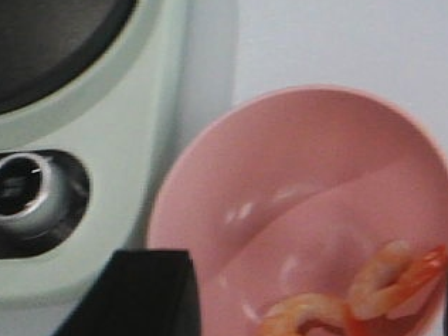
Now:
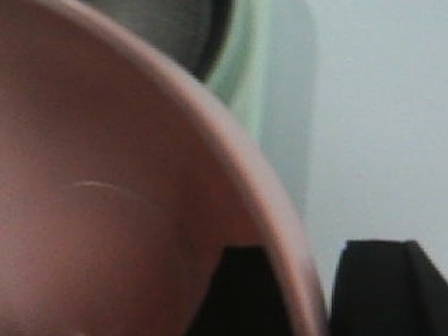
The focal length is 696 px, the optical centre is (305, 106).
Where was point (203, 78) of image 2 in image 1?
[116, 32]
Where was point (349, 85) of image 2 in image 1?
[267, 49]
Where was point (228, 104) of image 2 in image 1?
[141, 54]
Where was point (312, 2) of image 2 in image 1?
out of view
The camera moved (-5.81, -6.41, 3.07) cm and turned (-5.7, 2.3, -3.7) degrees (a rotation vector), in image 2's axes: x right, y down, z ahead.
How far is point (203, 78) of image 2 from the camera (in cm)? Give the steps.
In image 1: (116, 32)
Lens distortion: small
Without the rotation = (116, 32) rotated by (5.7, -2.3, 3.7) degrees = (90, -54)
Disparity in y = -54 - 78 = -132 px
Pixels from centre = -54 - 106 = -160 px
Depth = (focal length · move down - pixels from centre · move ahead) / disparity = (696 · (-6.41) - (-160) · 3.07) / (-132) = (-4461.36 - (-491.2)) / (-132) = -3970.16 / (-132) = 30.1 cm
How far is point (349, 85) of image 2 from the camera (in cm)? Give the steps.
In image 1: (267, 49)
Lens distortion: small
Without the rotation = (267, 49) rotated by (5.7, -2.3, 3.7) degrees = (244, -25)
Disparity in y = -25 - 85 = -110 px
Pixels from centre = -25 - 106 = -131 px
Depth = (focal length · move down - pixels from centre · move ahead) / disparity = (696 · (-6.41) - (-131) · 3.07) / (-110) = (-4461.36 - (-402.17)) / (-110) = -4059.19 / (-110) = 36.9 cm
